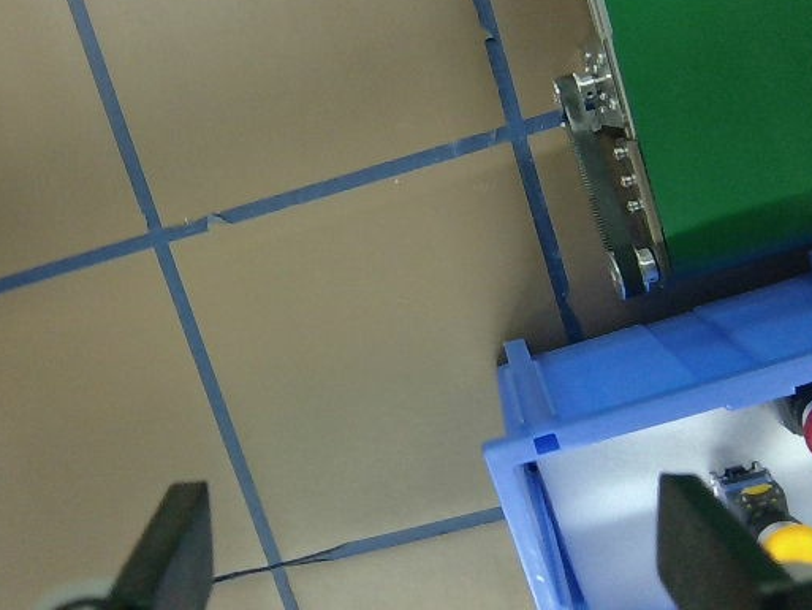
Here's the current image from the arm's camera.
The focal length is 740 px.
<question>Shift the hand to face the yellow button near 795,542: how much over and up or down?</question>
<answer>Needs 20.0 cm right and 12.3 cm down to point at the yellow button near 795,542.</answer>
